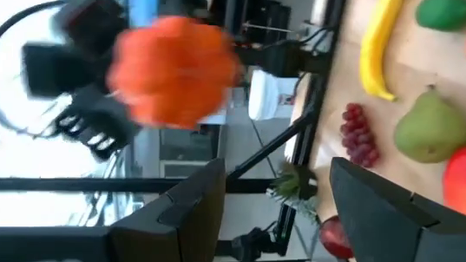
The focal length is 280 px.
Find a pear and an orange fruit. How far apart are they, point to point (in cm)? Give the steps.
Pear: at (432, 126), depth: about 32.3 cm
Orange fruit: at (173, 72), depth: about 16.9 cm
Gap in the image plane: about 26.0 cm
Depth gap = 32.3 - 16.9 = 15.4 cm
Total distance = sqrt(gap in the image plane^2 + depth gap^2) = sqrt(26.0^2 + 15.4^2) = 30.2 cm
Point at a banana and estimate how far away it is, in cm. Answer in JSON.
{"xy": [379, 40], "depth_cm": 48.4}
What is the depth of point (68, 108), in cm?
23.6
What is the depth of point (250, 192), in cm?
79.3
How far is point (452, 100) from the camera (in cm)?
36.3
